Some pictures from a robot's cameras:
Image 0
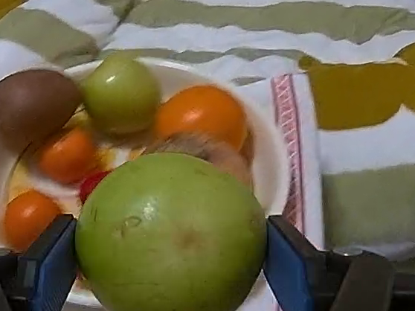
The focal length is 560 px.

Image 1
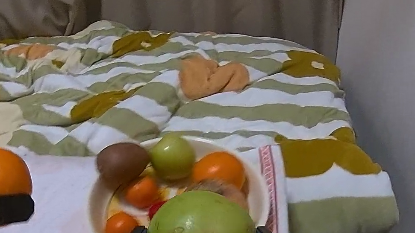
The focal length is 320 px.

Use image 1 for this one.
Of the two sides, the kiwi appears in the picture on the left.
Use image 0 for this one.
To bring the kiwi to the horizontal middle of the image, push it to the right.
